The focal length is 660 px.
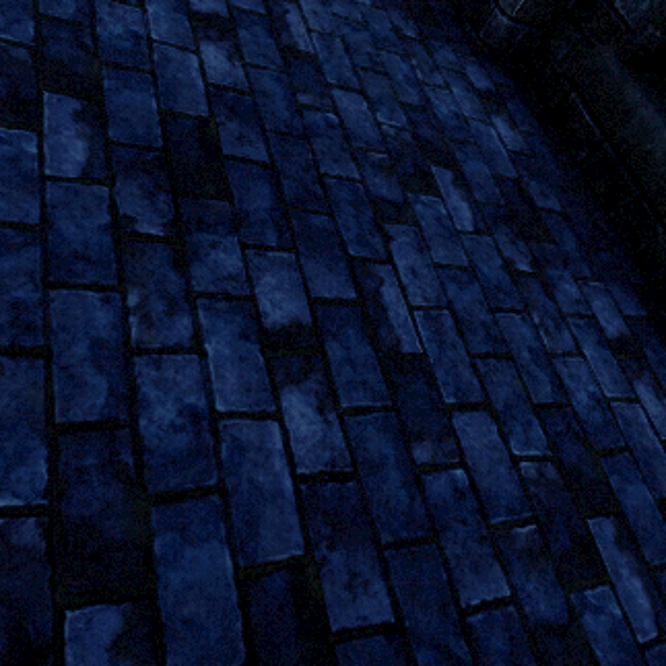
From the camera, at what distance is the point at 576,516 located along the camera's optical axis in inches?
80.4

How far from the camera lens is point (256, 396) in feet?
5.76

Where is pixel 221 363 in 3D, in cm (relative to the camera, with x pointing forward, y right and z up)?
(176, -30, -8)

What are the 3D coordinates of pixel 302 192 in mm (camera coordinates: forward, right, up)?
(2284, -109, 494)

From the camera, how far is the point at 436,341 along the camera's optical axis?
218 cm

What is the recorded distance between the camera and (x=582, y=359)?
8.17 feet

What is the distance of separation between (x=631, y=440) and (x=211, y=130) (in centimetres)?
184

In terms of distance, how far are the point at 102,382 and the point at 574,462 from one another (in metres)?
1.49

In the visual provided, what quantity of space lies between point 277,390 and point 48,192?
2.74 feet

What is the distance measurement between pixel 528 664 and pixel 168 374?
1166 millimetres

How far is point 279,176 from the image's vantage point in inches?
89.7

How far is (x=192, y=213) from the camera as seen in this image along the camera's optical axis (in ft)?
6.57

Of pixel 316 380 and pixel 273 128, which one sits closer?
pixel 316 380

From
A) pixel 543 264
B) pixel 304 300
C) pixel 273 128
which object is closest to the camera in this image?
pixel 304 300

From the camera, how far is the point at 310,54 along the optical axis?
9.18 ft

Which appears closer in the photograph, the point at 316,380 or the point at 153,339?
the point at 153,339

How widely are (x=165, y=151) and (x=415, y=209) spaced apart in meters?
0.97

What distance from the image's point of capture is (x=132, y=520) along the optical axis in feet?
4.75

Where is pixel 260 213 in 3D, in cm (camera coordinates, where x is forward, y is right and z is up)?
(214, -24, 39)

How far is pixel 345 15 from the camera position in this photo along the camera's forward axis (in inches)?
124

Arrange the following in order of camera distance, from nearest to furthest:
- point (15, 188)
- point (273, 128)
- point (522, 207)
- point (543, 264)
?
point (15, 188), point (273, 128), point (543, 264), point (522, 207)

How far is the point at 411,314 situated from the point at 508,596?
2.93 ft

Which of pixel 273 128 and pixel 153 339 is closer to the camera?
pixel 153 339
